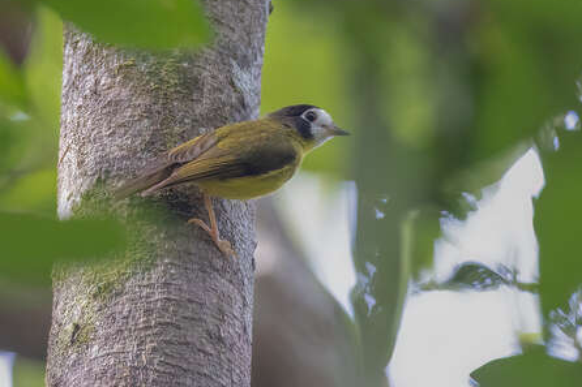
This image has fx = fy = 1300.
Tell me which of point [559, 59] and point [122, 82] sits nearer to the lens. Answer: Point [559, 59].
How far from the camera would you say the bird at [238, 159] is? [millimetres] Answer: 553 mm.
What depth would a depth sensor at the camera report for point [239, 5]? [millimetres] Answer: 525 mm.
